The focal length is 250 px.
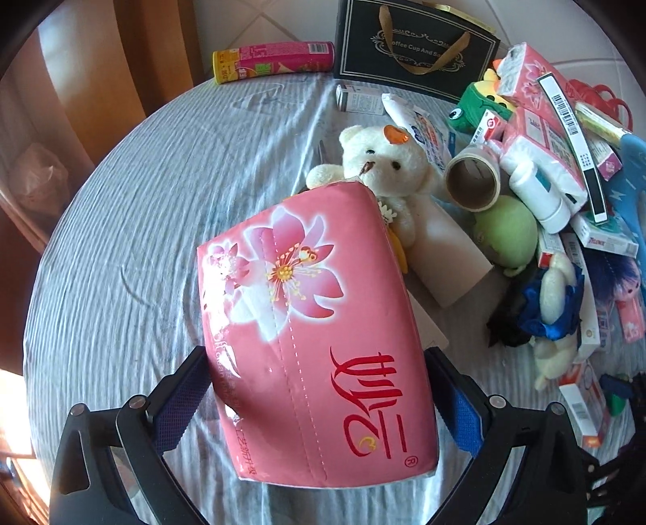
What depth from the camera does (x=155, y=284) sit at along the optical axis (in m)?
0.160

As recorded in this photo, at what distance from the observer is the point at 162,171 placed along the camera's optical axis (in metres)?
0.215

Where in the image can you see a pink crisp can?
[274, 60]

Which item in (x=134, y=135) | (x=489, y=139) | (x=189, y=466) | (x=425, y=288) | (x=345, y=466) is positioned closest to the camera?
(x=345, y=466)

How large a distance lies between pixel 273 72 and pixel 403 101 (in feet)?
0.905

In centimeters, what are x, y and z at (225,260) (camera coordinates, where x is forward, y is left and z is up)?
(10.1, 4.0, 0.7)

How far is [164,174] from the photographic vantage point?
0.696ft

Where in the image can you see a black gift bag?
(416, 44)

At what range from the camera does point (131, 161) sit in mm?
226

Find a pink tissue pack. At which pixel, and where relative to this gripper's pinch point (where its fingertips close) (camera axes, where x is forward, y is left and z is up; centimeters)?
(311,335), offset (-4.9, 0.2, 1.5)

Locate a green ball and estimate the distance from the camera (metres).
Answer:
(505,234), 0.152 metres

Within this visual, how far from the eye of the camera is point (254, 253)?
0.315 feet

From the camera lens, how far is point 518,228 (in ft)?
0.480

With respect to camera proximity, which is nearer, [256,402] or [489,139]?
[256,402]

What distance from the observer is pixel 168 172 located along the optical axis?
0.701 ft

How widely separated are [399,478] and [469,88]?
1.395 ft

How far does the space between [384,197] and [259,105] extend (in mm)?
265

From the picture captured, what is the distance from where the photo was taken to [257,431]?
79 millimetres

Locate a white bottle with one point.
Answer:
(537,194)

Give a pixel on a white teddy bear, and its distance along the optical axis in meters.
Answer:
(384,165), 0.116 meters

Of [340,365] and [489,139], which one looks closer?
[340,365]

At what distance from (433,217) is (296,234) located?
0.320 ft

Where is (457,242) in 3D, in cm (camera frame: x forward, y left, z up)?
(13.8, -8.6, 2.2)
